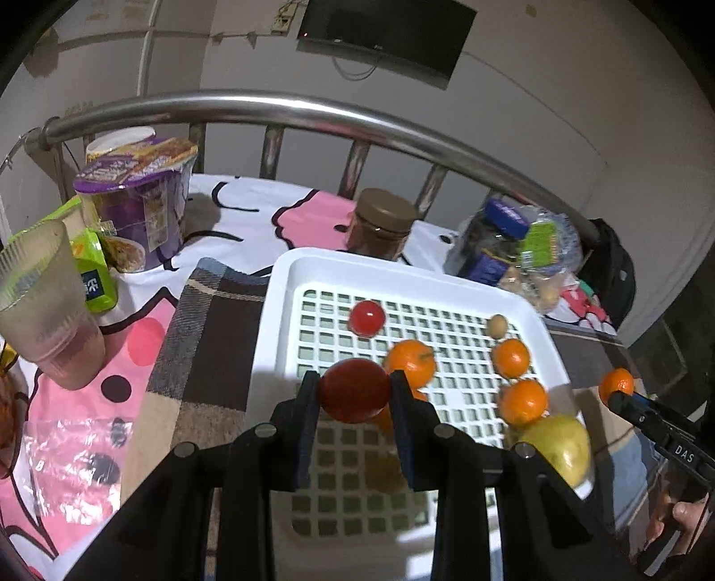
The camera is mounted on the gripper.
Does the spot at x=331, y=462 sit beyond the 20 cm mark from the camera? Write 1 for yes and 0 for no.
0

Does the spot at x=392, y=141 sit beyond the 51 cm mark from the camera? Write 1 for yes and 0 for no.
0

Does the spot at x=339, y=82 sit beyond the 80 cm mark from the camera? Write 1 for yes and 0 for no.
1

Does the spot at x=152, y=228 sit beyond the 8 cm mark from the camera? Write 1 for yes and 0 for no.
1

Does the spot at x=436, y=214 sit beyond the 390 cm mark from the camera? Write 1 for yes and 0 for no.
0

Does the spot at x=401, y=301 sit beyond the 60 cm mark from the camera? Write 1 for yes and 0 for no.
0

